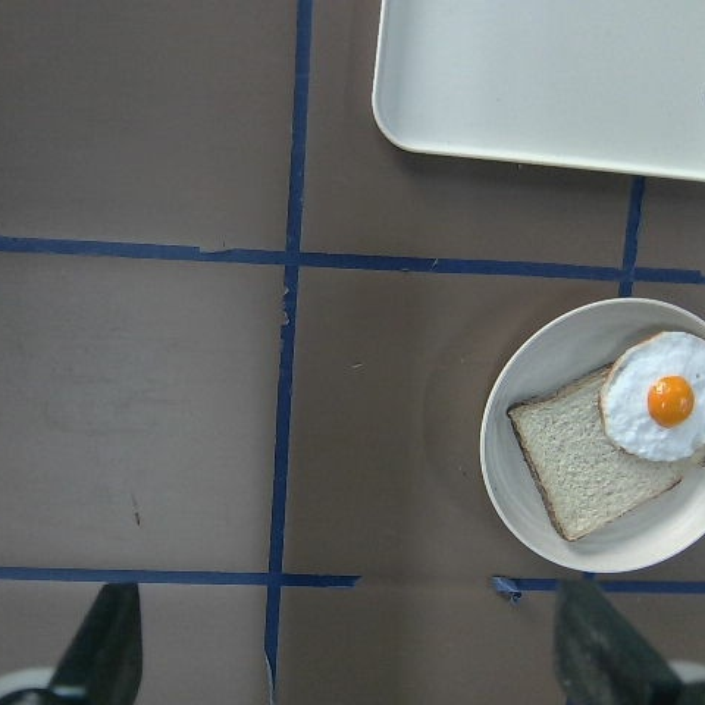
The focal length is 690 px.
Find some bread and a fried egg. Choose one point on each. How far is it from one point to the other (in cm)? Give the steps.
Bread: at (589, 483), depth ~ 48.9 cm
Fried egg: at (661, 400), depth ~ 45.6 cm
Offset across the image ~ 7.1 cm
Depth offset = 48.9 - 45.6 = 3.3 cm
Straight-line distance = sqrt(offset across the image**2 + depth offset**2) = sqrt(7.1**2 + 3.3**2) = 7.8 cm
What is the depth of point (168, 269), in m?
0.467
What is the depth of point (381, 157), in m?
0.458
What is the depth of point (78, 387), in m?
0.481
